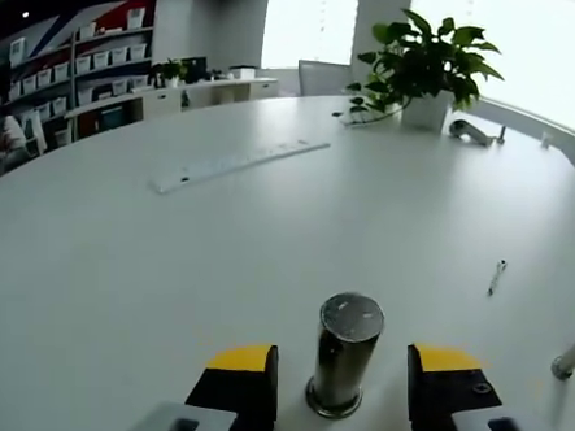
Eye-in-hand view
The potted plant at (423, 57) and the loose cotter pin at (496, 277): which of them is farther from the lens? Answer in JSON. Answer: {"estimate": "potted plant"}
Hey, which is nearer the camera, pixel (527, 327) or pixel (159, 110)? Answer in JSON. Answer: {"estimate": "pixel (527, 327)"}
At what distance from the camera does pixel (521, 392) appear in cm? Answer in JSON. Answer: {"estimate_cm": 8.6}
What's the length of the vector from the loose cotter pin at (496, 277) to the potted plant at (423, 57) in cm? Answer in JSON. Answer: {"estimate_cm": 66.3}
Compute the depth of pixel (139, 210) in camera coordinates. Measure in cm. Answer in JSON. Answer: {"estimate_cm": 25.8}
what's the real distance pixel (327, 330) to pixel (139, 210)
Measure in cm. Answer in JSON. Answer: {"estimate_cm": 25.2}
